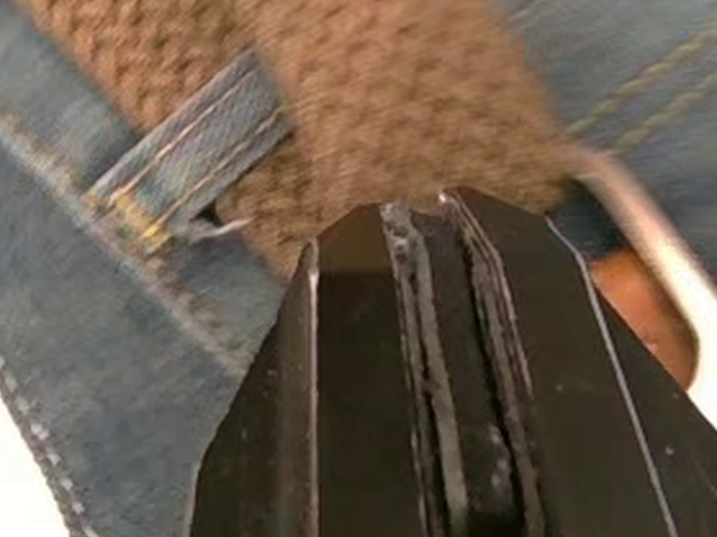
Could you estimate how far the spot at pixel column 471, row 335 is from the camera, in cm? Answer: Estimated at 7.1cm.
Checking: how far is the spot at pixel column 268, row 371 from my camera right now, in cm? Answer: Somewhere near 7.0cm.
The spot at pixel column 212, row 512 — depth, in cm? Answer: Roughly 6.3cm from the viewpoint.
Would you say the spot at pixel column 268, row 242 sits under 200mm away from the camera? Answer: yes
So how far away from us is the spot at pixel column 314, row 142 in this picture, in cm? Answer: 11.0cm.
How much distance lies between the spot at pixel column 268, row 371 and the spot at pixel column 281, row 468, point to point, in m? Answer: Just about 0.009m.
